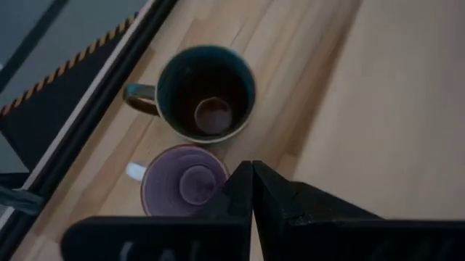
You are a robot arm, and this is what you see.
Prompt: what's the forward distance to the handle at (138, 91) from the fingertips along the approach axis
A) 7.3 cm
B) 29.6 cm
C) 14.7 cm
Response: C

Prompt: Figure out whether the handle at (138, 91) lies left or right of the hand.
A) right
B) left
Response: B

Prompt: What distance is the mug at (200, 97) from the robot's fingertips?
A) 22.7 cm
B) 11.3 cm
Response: A

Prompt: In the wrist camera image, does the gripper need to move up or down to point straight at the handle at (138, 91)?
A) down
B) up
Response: B

